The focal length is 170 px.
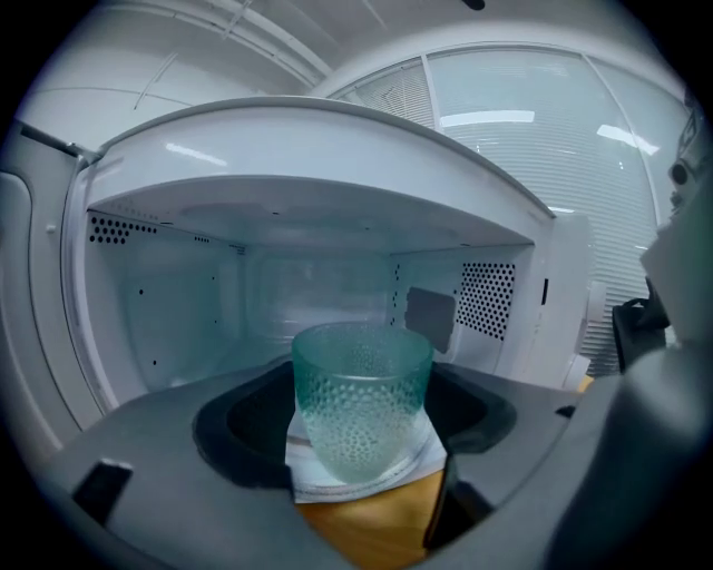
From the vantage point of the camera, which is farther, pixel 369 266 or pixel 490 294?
pixel 369 266

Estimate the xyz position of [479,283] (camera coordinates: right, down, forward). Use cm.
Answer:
(11.6, -0.1, 14.1)

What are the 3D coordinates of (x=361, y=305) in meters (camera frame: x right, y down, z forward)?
(0.006, 0.043, 0.345)

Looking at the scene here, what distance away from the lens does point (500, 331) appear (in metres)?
0.116

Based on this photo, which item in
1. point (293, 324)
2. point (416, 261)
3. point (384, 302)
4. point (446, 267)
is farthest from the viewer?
point (384, 302)

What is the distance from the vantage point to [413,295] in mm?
261

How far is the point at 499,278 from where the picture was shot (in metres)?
0.120

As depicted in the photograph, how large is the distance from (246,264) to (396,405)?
12.70 inches

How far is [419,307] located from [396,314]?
0.077 metres

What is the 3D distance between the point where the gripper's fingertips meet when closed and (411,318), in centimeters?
17.0

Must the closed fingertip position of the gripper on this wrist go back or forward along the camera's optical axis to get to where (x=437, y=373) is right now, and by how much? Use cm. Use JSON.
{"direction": "back", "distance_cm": 4.1}

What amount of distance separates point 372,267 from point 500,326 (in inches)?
10.08

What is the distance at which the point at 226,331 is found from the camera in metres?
0.212

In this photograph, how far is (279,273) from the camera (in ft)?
0.986

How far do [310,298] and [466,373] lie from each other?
0.961 feet

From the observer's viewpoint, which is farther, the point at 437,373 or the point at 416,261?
the point at 416,261

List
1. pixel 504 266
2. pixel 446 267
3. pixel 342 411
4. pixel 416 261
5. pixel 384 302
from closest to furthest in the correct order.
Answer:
1. pixel 342 411
2. pixel 504 266
3. pixel 446 267
4. pixel 416 261
5. pixel 384 302

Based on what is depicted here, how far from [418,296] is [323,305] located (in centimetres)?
17.9

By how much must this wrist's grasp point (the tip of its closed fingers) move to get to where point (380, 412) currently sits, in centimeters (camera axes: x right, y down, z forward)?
(0.1, -0.3, -5.4)

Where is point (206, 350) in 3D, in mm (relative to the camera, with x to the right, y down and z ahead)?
(-187, 81, 158)

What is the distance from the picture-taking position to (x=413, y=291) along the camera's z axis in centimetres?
26.1

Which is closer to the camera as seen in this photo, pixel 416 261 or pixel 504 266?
pixel 504 266

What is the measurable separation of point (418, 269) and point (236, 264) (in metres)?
0.304

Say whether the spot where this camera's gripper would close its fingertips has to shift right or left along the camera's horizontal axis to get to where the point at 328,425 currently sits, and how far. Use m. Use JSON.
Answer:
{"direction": "left", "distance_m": 0.021}

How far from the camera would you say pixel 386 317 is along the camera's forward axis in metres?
0.355

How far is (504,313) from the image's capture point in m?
0.112

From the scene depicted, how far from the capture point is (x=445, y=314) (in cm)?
18.8
